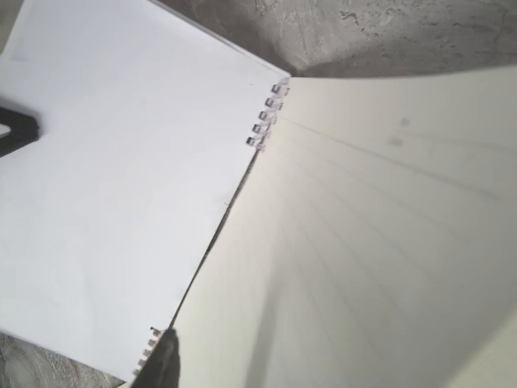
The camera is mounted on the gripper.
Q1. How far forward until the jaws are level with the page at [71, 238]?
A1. about 12.3 cm

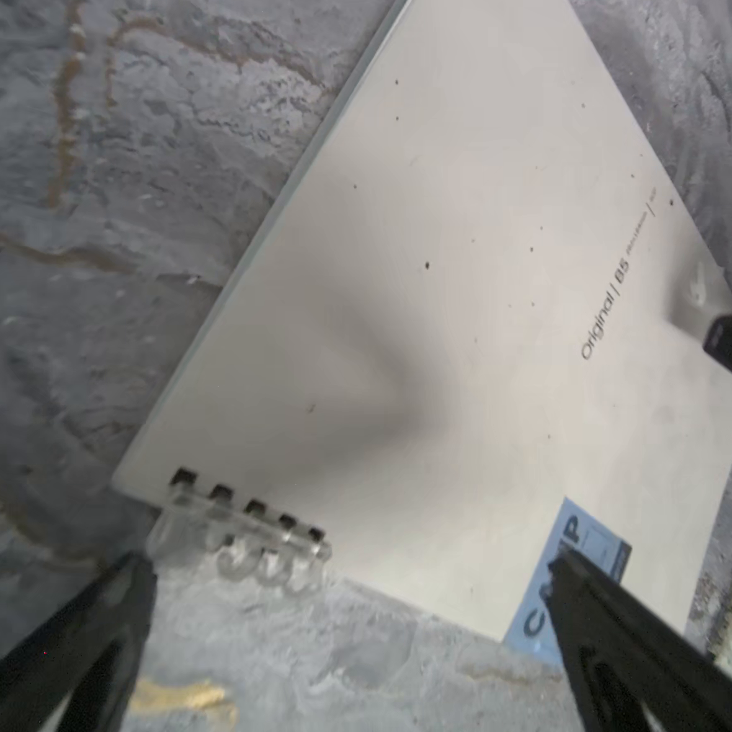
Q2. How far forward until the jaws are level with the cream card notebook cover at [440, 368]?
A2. about 5.5 cm

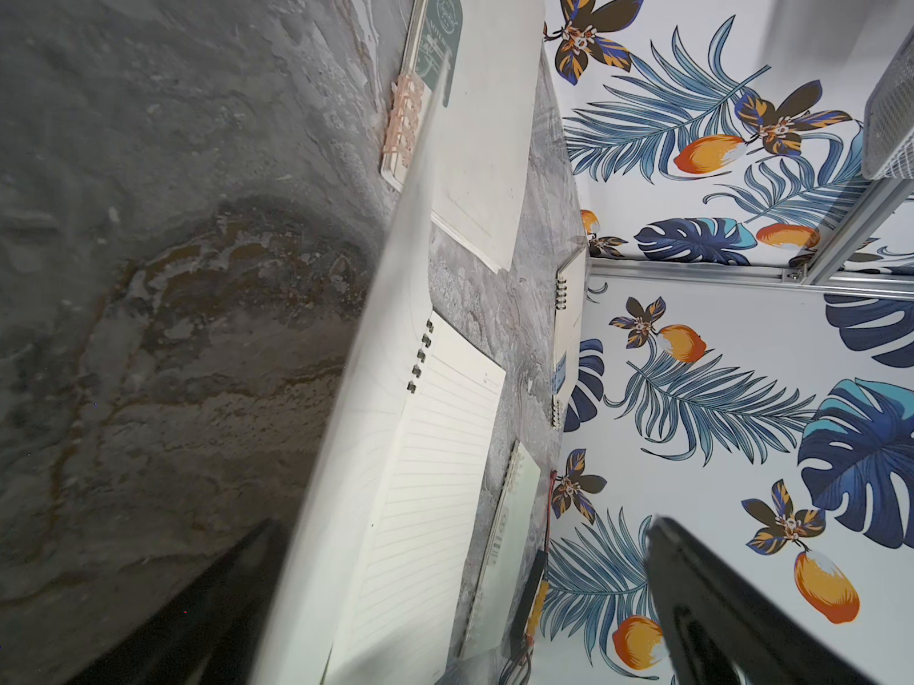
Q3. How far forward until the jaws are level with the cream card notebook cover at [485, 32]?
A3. about 28.7 cm

